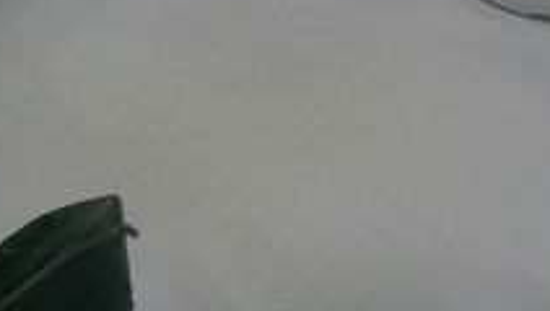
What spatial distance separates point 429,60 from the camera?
0.837 feet

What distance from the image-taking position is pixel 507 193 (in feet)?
0.619

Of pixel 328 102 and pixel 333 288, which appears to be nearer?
pixel 333 288

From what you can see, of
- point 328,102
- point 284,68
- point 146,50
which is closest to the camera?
point 328,102

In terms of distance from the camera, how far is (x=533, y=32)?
26.7 cm

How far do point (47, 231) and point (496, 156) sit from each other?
0.168 metres

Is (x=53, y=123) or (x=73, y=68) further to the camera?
(x=73, y=68)

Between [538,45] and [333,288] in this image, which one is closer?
[333,288]

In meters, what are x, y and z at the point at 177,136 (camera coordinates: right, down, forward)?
(-0.037, -0.007, 0.230)

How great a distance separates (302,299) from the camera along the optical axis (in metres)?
0.165

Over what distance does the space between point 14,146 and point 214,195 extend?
88 millimetres

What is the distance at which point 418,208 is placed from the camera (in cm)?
18.7

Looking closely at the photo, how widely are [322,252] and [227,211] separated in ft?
0.125

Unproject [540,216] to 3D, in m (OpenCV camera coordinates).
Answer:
(0.089, 0.020, 0.179)

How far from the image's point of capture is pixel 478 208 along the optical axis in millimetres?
185

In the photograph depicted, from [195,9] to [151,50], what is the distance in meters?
0.043

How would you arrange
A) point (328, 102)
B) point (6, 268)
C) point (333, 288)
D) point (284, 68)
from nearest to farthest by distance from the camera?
point (6, 268) → point (333, 288) → point (328, 102) → point (284, 68)

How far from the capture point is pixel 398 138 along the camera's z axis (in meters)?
0.216

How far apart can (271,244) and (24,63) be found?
16.7 centimetres

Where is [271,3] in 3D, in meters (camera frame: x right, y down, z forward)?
(-0.001, -0.081, 0.309)

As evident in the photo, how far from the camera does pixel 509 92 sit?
0.761 ft

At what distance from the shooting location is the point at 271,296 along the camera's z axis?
167mm
